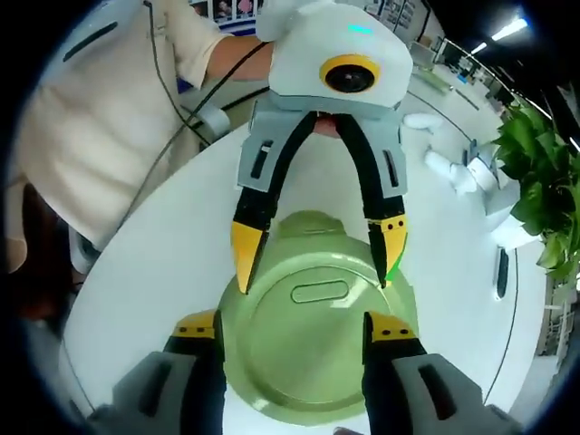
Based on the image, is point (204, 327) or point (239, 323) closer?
point (204, 327)

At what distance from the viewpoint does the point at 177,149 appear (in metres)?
0.345

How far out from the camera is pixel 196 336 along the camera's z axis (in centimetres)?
7.4

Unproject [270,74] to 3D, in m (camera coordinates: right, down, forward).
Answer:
(-0.015, -0.075, 0.075)

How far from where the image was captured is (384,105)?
89 mm

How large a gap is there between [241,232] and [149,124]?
353 mm

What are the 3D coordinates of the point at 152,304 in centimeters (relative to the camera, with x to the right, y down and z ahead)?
(-18.4, 10.2, 17.1)

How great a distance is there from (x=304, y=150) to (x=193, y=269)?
231 millimetres

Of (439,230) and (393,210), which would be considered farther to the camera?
(439,230)

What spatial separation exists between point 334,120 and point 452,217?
289mm

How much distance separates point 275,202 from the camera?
12.2 cm

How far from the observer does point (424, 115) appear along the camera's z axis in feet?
1.074

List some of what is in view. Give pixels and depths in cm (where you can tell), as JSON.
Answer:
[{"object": "plant", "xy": [535, 181]}, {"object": "lid", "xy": [313, 362], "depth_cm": 11.7}]

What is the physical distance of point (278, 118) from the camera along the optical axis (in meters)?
0.110

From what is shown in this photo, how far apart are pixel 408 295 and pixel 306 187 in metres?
0.184

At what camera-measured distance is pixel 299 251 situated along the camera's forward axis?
145 millimetres

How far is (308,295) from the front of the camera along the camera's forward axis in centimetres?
13.8

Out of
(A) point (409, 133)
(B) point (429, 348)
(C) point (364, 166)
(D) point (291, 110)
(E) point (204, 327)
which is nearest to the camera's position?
(E) point (204, 327)
